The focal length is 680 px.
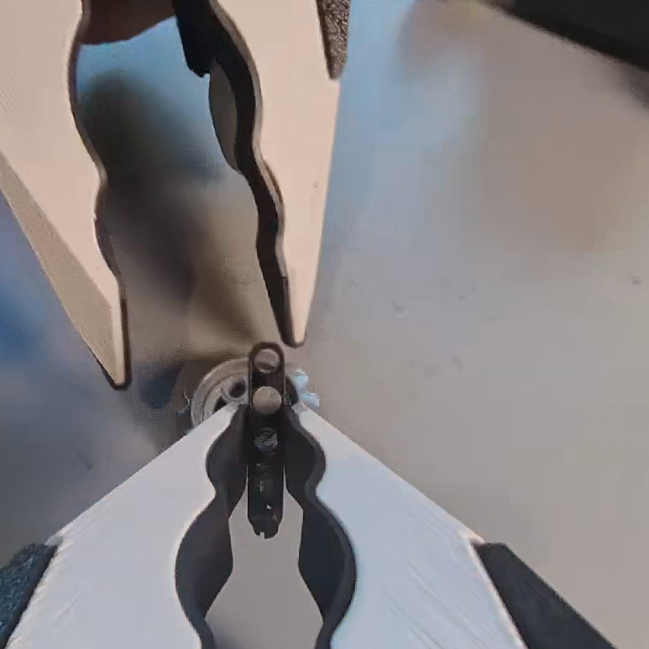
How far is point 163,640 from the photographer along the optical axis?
0.072 m

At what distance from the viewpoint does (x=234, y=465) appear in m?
0.117

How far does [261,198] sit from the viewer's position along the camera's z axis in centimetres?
18.1

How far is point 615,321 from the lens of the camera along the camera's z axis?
0.686 feet

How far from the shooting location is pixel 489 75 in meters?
0.262
